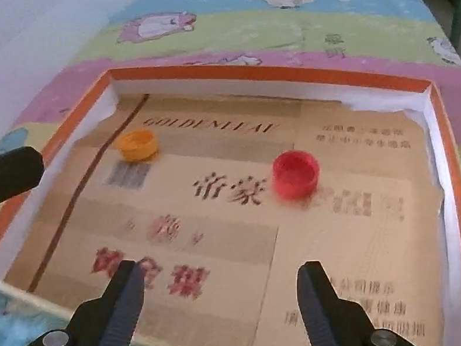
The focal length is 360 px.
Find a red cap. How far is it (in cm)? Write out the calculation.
Location: (295, 174)
Endpoints: (293, 204), (297, 150)
Span in pixels = √((297 - 293)² + (204 - 150)²) = 54 px
Physical span ≈ 3.6 cm
Distance = focal length × physical span / span in pixels = 360 × 3.6 / 54 = 24.0 cm
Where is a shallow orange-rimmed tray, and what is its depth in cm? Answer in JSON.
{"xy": [271, 75], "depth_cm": 29.3}
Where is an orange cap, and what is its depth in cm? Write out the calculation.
Location: (137, 145)
Endpoints: (121, 155), (156, 137)
Span in pixels = √((156 - 121)² + (155 - 137)²) = 39 px
Physical span ≈ 3.0 cm
Distance = focal length × physical span / span in pixels = 360 × 3.0 / 39 = 27.7 cm
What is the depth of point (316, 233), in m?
0.21
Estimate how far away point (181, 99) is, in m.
0.33
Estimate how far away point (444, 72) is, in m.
0.32
